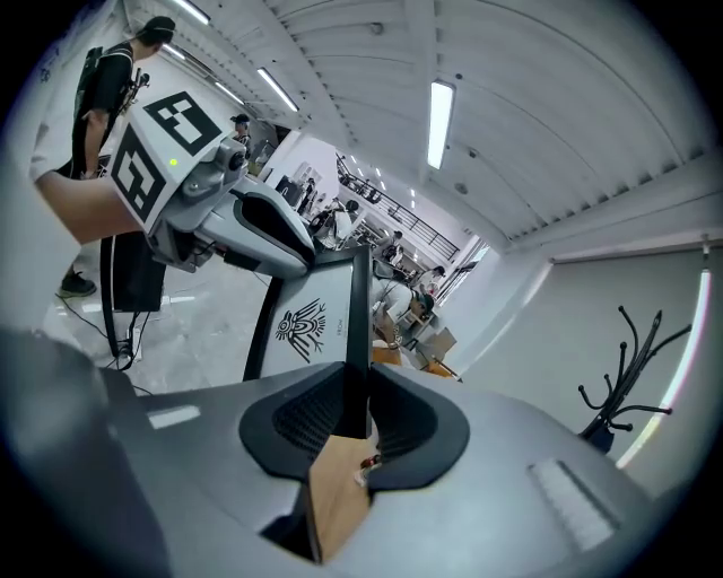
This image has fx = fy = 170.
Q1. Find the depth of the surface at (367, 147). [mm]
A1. Estimated at 3169 mm.

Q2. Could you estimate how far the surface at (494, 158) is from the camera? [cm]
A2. Somewhere near 137.1 cm.

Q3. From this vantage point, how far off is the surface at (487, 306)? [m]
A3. Its depth is about 2.089 m.

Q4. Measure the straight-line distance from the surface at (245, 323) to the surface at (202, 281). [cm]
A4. About 66.2 cm.

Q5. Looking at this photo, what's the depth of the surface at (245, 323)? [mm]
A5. 1490 mm from the camera.

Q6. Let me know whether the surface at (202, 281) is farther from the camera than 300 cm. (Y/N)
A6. N

